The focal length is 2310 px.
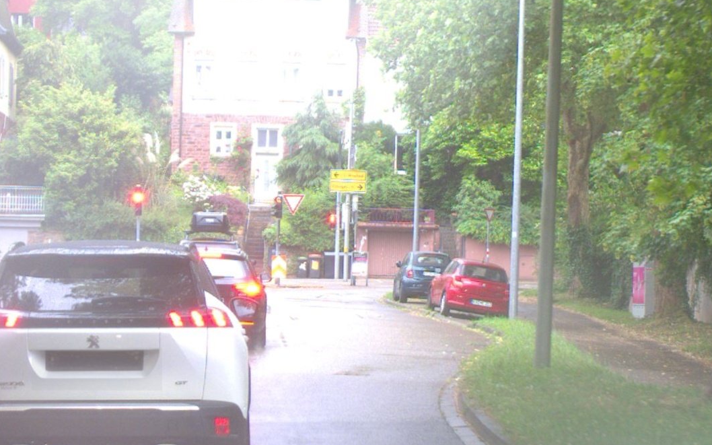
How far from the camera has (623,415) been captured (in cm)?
1786

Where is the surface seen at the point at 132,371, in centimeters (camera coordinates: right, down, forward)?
(-120, 80, 1232)

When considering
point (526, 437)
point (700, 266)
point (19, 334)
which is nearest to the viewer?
point (19, 334)

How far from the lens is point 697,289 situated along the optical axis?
56734mm

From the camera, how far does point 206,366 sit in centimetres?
1242

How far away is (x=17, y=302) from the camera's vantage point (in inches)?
490

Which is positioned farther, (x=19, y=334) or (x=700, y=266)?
(x=700, y=266)

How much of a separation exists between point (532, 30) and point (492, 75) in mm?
1414

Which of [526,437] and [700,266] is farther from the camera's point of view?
[700,266]

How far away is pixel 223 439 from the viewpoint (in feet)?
40.8

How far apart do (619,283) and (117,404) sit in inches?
2374

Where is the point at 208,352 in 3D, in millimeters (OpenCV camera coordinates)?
(-796, 695, 12414)

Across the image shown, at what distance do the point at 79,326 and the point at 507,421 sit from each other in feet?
22.3

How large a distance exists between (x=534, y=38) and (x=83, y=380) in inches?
1670

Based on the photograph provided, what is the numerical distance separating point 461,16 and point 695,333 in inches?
364

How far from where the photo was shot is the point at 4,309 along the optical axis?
12333mm

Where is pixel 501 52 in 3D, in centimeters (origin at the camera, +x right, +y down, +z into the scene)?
(327, -377, 5192)

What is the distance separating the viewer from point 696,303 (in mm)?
56729

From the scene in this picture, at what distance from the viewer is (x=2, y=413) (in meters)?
12.3

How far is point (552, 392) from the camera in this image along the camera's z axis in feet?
67.1

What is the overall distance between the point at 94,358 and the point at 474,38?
41825 mm

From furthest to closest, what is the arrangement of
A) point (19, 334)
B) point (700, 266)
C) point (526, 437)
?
point (700, 266) → point (526, 437) → point (19, 334)
